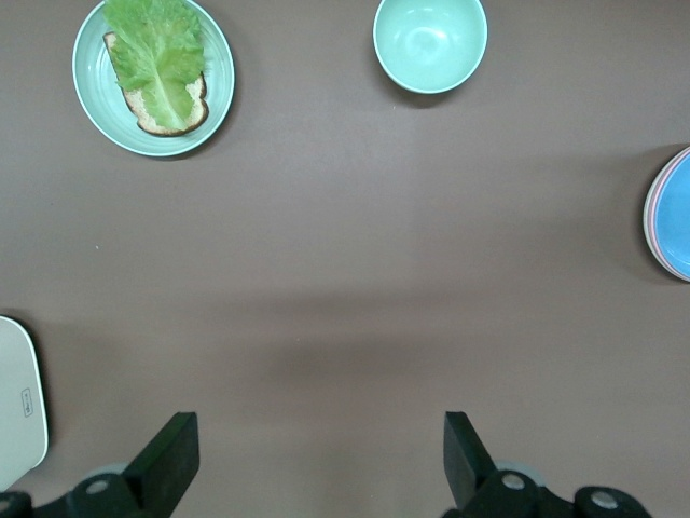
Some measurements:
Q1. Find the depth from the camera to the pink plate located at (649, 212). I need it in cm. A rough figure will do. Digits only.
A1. 55

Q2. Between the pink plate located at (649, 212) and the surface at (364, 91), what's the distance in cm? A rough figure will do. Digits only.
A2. 41

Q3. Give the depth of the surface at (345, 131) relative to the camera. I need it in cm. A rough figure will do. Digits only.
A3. 55

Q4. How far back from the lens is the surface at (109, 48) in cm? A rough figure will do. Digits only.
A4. 52

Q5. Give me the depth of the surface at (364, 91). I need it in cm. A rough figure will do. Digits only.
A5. 55

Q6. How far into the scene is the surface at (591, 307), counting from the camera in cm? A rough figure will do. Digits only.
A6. 59

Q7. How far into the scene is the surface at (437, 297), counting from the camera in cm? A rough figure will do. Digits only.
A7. 59

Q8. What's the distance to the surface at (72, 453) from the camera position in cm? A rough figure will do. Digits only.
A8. 62

